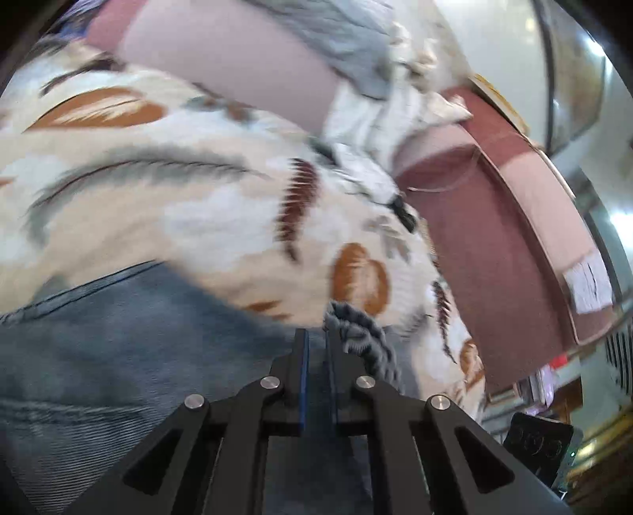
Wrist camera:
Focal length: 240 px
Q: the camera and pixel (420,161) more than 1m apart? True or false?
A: False.
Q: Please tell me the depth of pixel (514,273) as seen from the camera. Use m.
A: 0.525m.
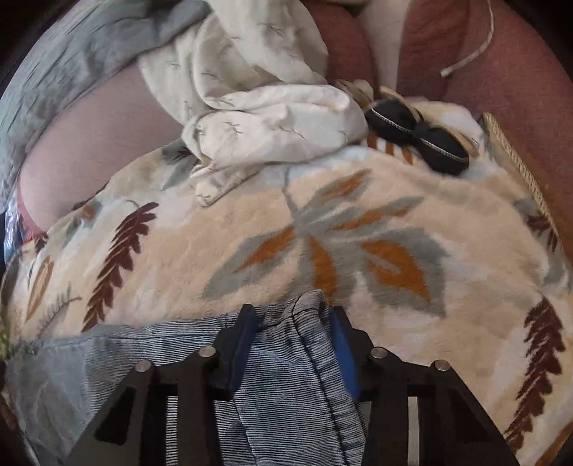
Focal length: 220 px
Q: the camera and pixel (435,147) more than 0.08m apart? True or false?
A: True.
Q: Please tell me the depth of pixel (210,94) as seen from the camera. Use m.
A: 0.173m.
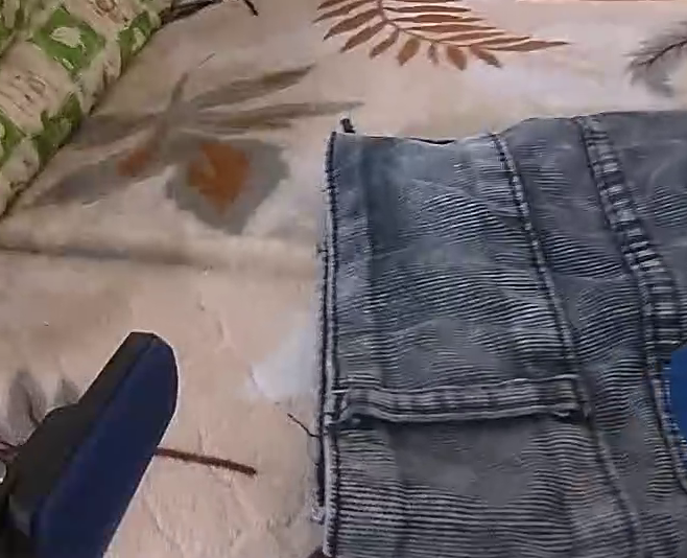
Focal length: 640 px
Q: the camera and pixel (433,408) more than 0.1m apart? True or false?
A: True.
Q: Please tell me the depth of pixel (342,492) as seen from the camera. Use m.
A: 0.128m.
